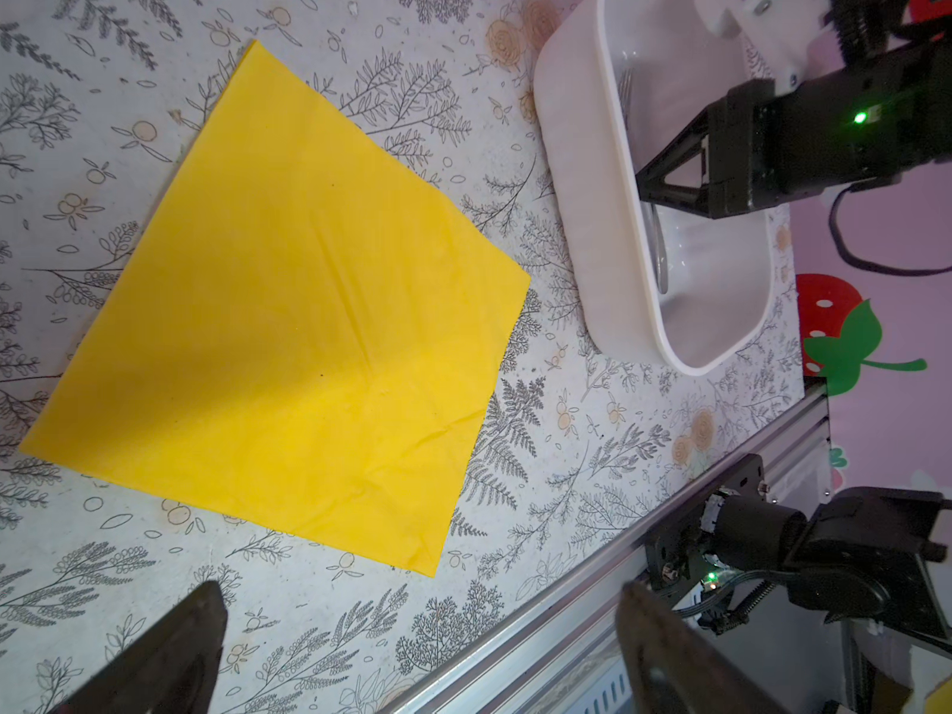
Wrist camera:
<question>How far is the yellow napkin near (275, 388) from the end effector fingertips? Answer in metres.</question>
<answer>0.14 meters</answer>
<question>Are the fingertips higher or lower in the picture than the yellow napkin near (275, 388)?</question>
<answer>lower</answer>
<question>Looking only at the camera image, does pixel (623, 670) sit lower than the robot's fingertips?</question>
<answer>yes</answer>
